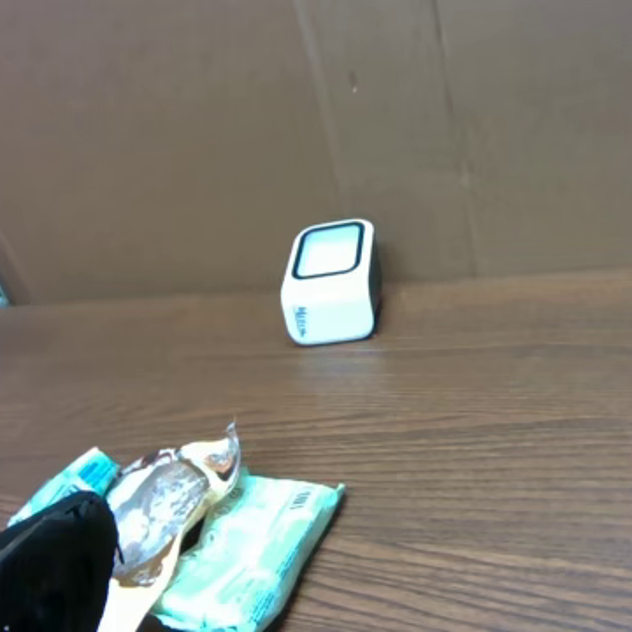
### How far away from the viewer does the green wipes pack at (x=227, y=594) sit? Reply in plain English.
Estimated at 28.0 centimeters.

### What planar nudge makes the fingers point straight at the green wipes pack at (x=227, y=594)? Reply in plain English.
Move 8.2 centimeters to the left and 17.1 centimeters down to align with the green wipes pack at (x=227, y=594).

